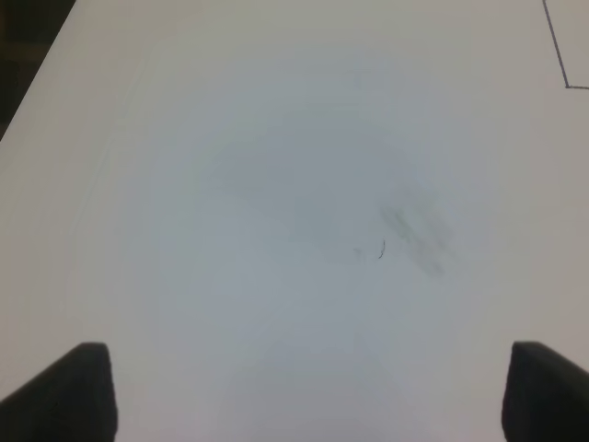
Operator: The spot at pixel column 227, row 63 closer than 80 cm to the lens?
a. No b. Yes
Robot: b
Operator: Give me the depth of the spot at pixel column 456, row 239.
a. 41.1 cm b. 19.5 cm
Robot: a
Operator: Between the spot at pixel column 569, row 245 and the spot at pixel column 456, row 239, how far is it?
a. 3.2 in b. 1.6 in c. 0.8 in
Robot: a
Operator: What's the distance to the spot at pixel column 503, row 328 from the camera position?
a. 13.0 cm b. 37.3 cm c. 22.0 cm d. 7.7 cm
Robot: b
